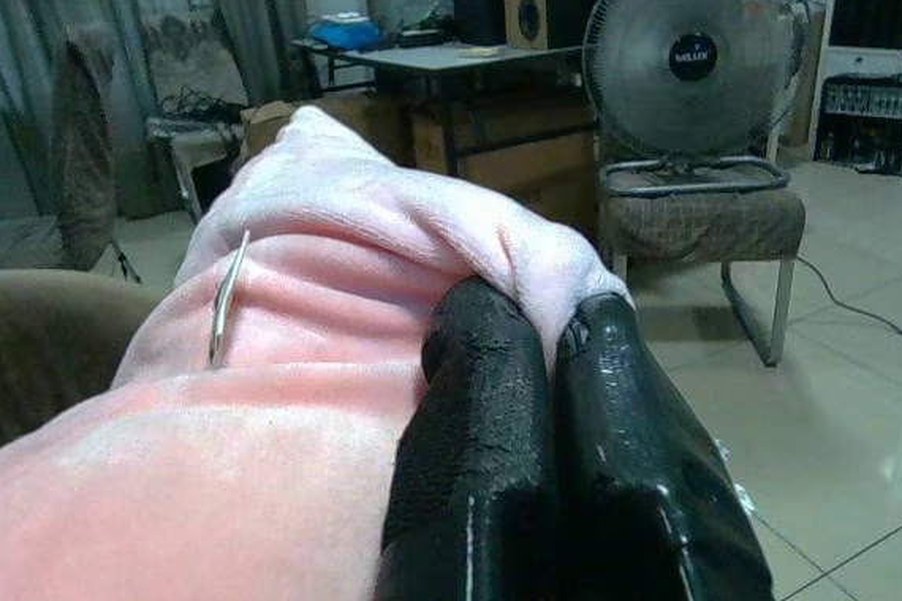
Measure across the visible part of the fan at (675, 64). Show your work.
Actual size ≈ 45.8 cm
Edge pixels: (583, 64), (801, 64)
Size in pixels = 801 - 583 = 218 px
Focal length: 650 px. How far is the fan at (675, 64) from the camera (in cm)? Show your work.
Distance from the camera = focal length * actual size / size in pixels = 650 * 45.8 / 218 = 136.6 cm
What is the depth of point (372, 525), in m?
0.08
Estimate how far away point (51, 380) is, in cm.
71.1
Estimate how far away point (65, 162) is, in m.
1.31
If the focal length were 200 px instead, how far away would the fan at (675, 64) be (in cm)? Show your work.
Distance from the camera = focal length * actual size / size in pixels = 200 * 45.8 / 218 = 42.0 cm
